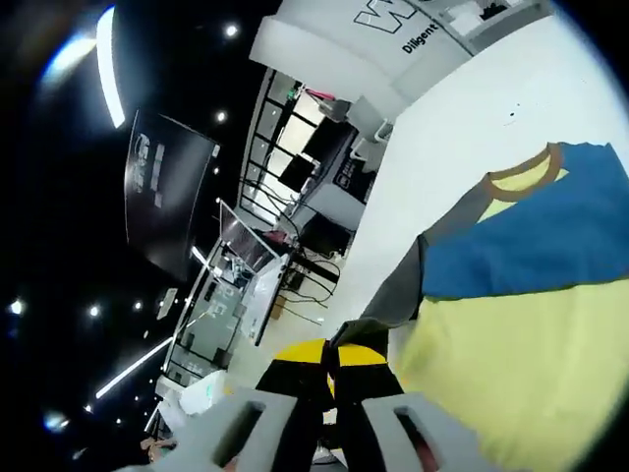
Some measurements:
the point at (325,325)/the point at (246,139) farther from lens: the point at (246,139)
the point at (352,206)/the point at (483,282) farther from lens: the point at (352,206)
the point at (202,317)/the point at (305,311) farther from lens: the point at (202,317)
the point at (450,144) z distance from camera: 0.36 m
